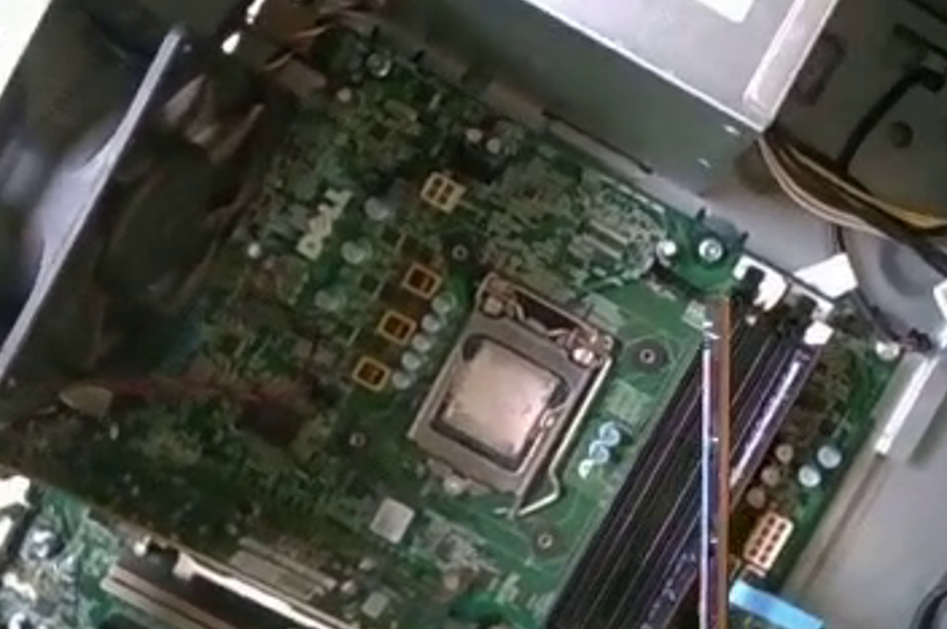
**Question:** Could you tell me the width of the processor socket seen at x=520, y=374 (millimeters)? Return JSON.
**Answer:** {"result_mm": 48}

